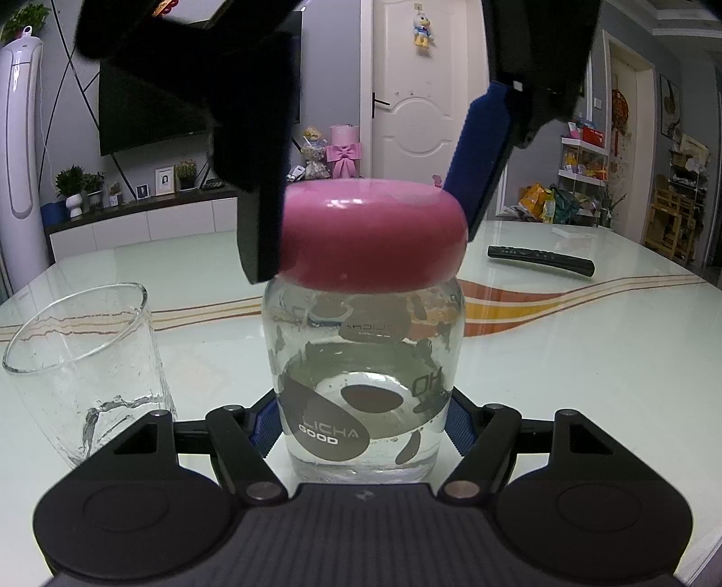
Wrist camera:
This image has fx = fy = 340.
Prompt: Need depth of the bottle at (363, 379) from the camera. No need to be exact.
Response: 9 centimetres

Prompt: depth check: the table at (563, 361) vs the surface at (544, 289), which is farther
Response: the surface at (544, 289)

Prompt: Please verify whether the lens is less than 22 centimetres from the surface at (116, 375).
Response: yes

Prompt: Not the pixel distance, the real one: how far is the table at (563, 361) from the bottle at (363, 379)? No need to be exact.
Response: 23 centimetres

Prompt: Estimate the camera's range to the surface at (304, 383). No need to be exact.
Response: 10 centimetres

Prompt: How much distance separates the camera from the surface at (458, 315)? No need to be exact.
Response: 10 centimetres

